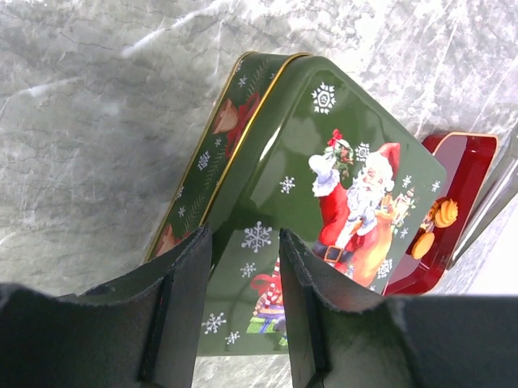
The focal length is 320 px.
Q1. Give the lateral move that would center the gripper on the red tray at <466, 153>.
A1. Close to 27.7 centimeters to the right.

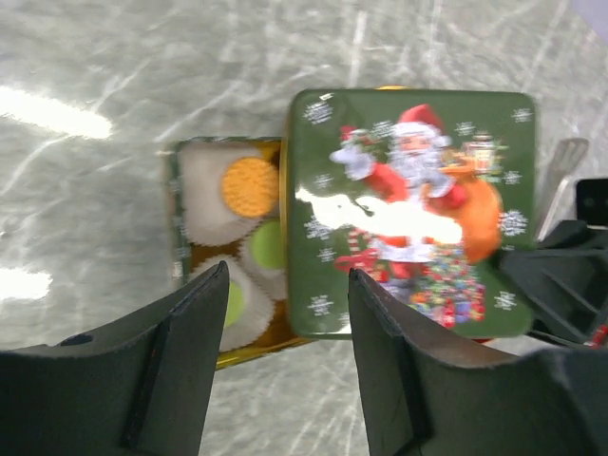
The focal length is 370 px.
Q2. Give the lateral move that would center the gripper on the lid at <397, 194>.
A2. Close to 6.6 centimeters to the right.

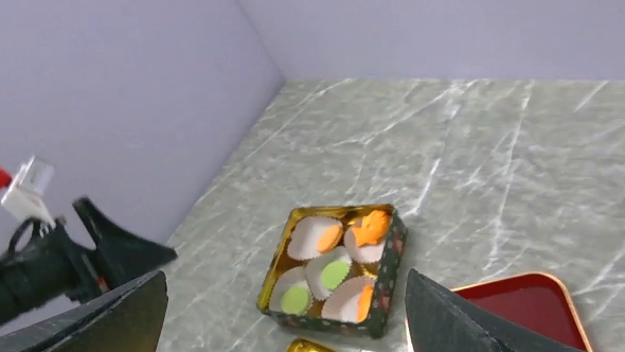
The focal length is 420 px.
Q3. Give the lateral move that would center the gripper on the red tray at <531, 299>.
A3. Close to 25.6 centimeters to the right.

